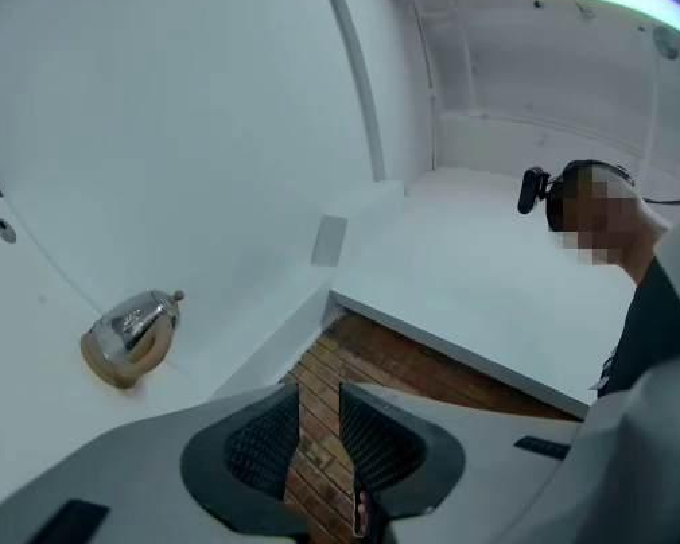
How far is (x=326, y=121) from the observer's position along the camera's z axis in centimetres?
73.1

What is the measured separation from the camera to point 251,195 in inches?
23.29

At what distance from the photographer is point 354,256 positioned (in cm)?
88.8

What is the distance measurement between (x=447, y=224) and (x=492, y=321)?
0.576 m

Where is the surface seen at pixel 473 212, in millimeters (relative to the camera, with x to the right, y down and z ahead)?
(732, -331, 1016)

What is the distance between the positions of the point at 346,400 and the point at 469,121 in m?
1.982

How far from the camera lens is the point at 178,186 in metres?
0.414

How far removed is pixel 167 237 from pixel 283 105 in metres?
0.564

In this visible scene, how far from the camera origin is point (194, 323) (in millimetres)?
543

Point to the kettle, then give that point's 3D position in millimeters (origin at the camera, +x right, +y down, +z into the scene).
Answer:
(132, 334), at (-366, 108, 243)

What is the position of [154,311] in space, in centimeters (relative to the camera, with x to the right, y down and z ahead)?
(-35.1, 7.2, 28.9)

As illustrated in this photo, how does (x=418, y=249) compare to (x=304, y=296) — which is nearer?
(x=304, y=296)

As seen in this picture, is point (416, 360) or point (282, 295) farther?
point (282, 295)

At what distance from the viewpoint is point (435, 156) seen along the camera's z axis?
1.537 meters

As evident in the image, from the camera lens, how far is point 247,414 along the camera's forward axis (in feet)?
0.219

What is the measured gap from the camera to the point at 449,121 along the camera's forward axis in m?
1.372

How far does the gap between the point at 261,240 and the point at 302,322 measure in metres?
0.339

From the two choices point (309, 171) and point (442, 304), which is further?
point (309, 171)
